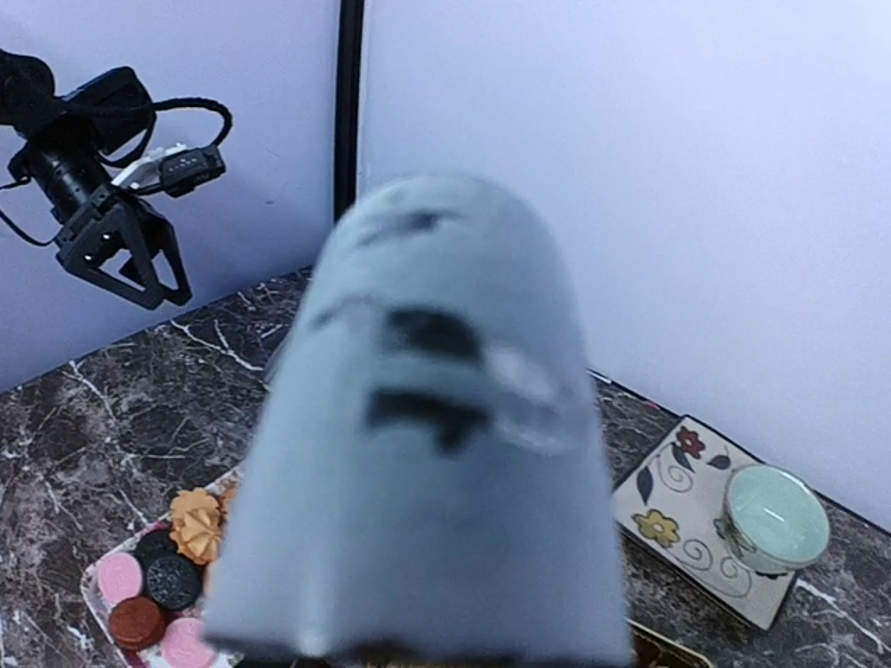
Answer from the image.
(1) The floral tray at (217, 486) sits on which side of the fingers, left or right?
Solution: left
(2) What's the planar correction from the current tool axis to the pink cookie at (119, 576), in centimetres?
Solution: 24.7 left / 20.7 down
(3) How deep is the floral tray at (217, 486) relative to the fingertips, in the gripper's pointing direction, in centimetres? Digits only.
Solution: 22.6
(4) 30 cm forward along the gripper axis — would that still leave it short of the pink cookie at (119, 576)? Return a boolean.
Solution: false
